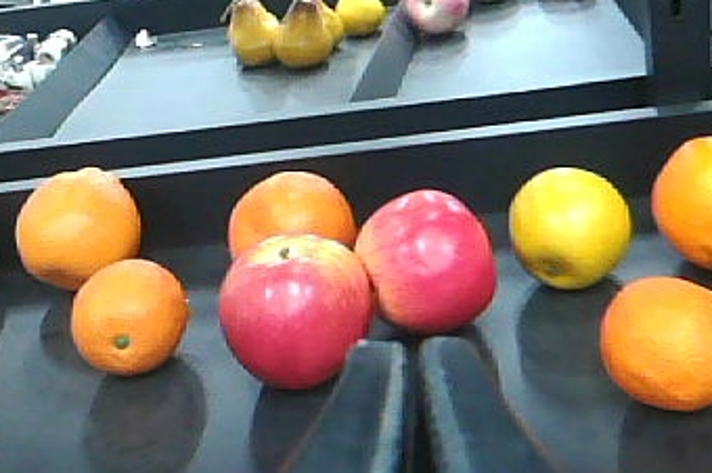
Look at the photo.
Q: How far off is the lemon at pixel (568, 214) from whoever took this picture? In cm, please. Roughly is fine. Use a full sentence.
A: Looking through the camera, the lemon at pixel (568, 214) is about 69 cm away.
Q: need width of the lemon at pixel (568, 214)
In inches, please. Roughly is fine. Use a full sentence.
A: The breadth of the lemon at pixel (568, 214) is about 3 in.
